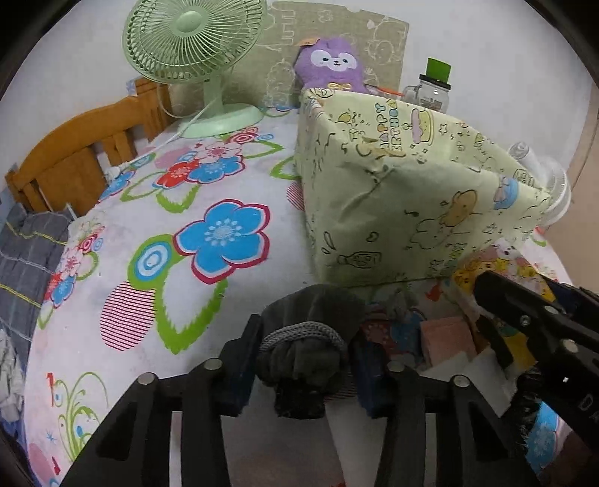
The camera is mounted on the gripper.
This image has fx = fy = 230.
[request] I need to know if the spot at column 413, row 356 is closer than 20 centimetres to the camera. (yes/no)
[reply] yes
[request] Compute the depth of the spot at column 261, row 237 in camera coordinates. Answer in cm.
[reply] 18.1 centimetres
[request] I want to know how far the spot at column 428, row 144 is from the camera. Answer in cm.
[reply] 20.6 centimetres
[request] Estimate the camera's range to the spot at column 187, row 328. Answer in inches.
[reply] 5.1 inches
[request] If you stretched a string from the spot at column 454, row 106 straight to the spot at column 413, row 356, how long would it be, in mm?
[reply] 681 millimetres
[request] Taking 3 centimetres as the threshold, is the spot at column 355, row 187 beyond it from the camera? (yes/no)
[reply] yes
